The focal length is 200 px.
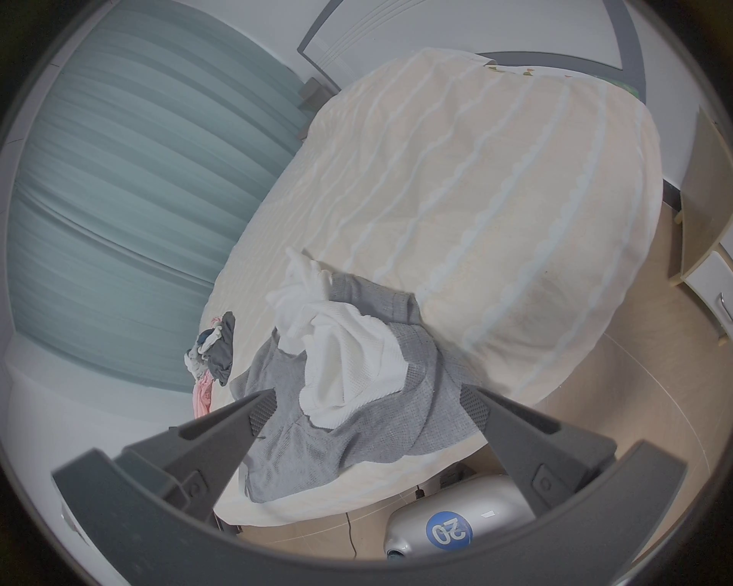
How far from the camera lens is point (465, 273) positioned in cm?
20.8

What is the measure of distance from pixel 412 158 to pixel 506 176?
0.563 ft

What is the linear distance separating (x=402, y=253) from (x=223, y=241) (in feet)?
5.312

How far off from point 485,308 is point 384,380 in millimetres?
137

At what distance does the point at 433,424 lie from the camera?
16.6 centimetres

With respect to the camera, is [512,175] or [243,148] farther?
[243,148]

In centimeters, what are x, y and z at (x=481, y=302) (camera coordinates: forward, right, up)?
(18.9, 12.1, -1.0)

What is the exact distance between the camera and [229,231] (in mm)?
1316

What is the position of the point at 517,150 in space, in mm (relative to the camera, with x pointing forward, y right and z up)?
(189, 205, 194)

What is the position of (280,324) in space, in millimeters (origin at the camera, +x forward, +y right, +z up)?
(374, -172, -63)

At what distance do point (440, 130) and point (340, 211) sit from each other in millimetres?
253

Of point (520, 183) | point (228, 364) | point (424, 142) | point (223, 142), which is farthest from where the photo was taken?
point (223, 142)

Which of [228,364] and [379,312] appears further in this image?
[228,364]

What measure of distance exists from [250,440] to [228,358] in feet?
2.252

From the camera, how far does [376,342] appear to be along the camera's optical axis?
0.232 m

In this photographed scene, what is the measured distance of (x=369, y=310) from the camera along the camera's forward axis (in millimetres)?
270

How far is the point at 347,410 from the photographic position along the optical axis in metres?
0.213

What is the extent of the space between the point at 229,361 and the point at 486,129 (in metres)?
0.894

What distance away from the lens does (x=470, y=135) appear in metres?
0.237

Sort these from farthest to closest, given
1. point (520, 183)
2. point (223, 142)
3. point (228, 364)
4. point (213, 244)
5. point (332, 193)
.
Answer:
point (213, 244) → point (223, 142) → point (228, 364) → point (332, 193) → point (520, 183)

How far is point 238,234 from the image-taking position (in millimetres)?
1361

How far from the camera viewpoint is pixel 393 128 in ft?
1.123

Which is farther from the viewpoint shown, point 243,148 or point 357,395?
point 243,148
